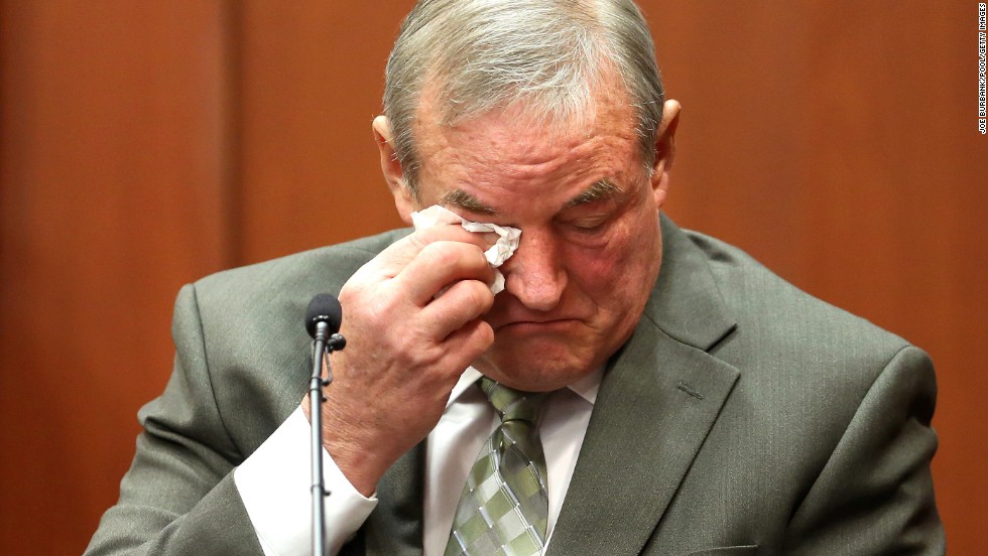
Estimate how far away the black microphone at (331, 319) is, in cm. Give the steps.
Edge pixels: (322, 293), (329, 352)
True size across the line of sight ≈ 3.7 cm
Size in pixels = √((329 − 322)² + (352 − 293)²) = 59 px
Focal length ≈ 7790 px
Distance = focal length × true size ÷ size in pixels = 7790 × 3.7 ÷ 59 = 488.5 cm
